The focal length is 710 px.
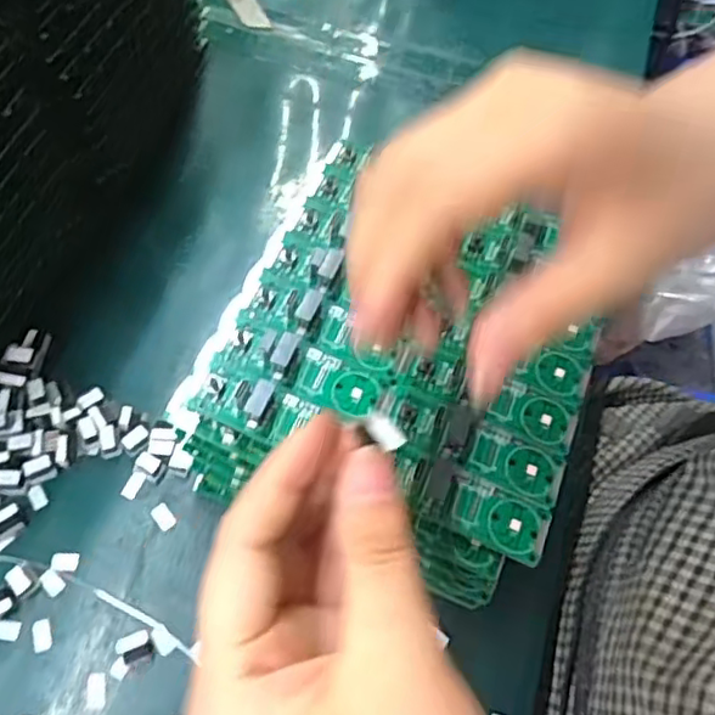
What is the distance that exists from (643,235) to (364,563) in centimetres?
10.9

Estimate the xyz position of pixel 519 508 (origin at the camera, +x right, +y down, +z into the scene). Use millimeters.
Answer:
(56, 52, 259)

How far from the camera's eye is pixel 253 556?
0.585ft

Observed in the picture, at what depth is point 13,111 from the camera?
303 millimetres

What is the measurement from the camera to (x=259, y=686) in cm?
17.0

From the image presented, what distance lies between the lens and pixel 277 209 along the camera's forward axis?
410 millimetres

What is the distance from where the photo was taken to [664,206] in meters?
0.18

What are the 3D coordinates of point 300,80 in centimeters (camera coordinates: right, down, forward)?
(-3.8, -18.5, 45.4)

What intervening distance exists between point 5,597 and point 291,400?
0.508 ft

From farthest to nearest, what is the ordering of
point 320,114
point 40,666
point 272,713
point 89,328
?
1. point 320,114
2. point 89,328
3. point 40,666
4. point 272,713

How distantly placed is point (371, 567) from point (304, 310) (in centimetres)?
12.2

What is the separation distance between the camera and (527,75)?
0.18 m

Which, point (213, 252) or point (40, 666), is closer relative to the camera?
point (40, 666)

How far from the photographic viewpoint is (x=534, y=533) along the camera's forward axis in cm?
25.6

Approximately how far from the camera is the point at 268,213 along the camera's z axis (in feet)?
1.34

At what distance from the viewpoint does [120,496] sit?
0.33m

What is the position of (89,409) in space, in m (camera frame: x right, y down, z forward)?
(-0.131, 0.024, 0.336)

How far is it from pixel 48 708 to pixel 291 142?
32.3 centimetres

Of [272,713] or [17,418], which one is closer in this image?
[272,713]

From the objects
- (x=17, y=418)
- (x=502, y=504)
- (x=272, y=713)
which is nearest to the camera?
(x=272, y=713)

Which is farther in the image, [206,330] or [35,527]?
[206,330]

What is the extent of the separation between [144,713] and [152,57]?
1.089 ft

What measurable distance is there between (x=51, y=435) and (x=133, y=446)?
4.1 cm
